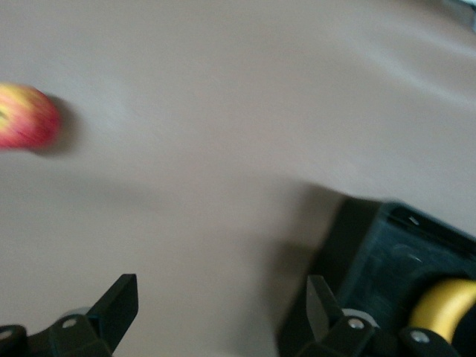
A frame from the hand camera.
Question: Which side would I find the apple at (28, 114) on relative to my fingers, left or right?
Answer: Left.

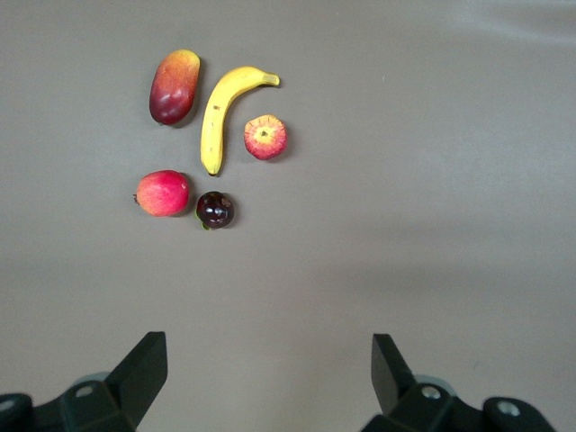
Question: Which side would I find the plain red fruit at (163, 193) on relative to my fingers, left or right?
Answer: Left.

